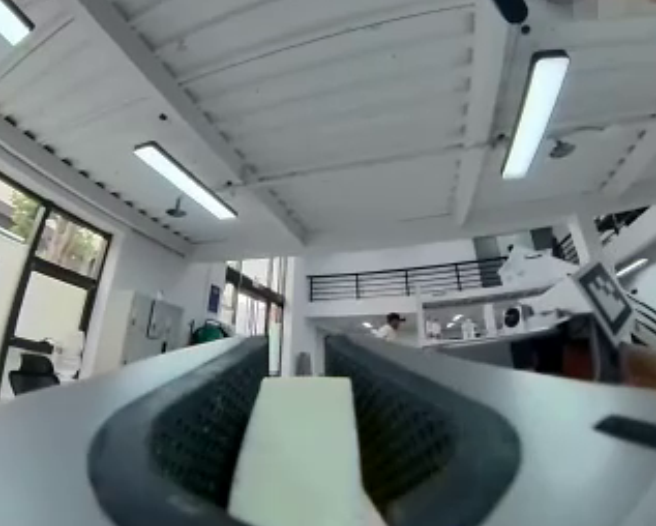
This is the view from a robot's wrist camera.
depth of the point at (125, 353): 2.97 metres
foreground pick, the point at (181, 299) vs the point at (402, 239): the point at (402, 239)
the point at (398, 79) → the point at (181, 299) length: 4.21 metres
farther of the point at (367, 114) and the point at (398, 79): the point at (367, 114)
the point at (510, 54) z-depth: 1.55 metres
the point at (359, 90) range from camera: 1.85 metres
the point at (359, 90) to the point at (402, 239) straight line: 2.30 metres
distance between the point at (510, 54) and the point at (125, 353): 4.22 metres
